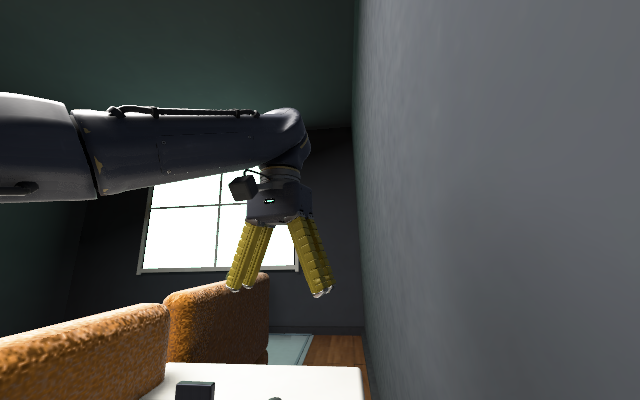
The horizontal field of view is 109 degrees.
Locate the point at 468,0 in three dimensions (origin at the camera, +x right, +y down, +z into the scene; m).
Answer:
(0.180, -0.242, 0.278)

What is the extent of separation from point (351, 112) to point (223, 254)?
279.4 centimetres

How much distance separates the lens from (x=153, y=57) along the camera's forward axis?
229.6 centimetres

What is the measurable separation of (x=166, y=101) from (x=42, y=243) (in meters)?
2.96

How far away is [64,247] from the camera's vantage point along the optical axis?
3.71 m

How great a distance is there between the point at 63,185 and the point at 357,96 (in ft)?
7.07

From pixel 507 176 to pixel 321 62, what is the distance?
261.7 cm

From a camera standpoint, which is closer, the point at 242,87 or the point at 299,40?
the point at 299,40

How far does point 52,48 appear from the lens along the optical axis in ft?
7.11

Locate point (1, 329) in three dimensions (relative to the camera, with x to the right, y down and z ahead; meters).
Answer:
(-4.164, 1.693, 2.994)

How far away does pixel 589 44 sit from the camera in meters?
0.15

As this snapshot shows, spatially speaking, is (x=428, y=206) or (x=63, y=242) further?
(x=63, y=242)

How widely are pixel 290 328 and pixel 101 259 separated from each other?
3.25 meters

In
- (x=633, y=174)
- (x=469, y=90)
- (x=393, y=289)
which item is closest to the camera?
(x=633, y=174)

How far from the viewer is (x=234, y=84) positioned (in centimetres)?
269.1

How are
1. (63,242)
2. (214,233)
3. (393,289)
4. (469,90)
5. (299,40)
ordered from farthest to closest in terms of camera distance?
(63,242)
(214,233)
(299,40)
(393,289)
(469,90)

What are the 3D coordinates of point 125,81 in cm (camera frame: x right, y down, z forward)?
(-220.6, -134.4, 259.7)

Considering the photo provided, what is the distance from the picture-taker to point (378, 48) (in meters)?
0.90

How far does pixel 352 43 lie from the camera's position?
2.21 metres

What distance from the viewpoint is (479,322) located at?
29.2cm

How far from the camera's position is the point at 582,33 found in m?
0.15

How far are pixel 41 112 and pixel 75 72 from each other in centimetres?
356.7

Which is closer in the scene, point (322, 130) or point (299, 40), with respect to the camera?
point (299, 40)
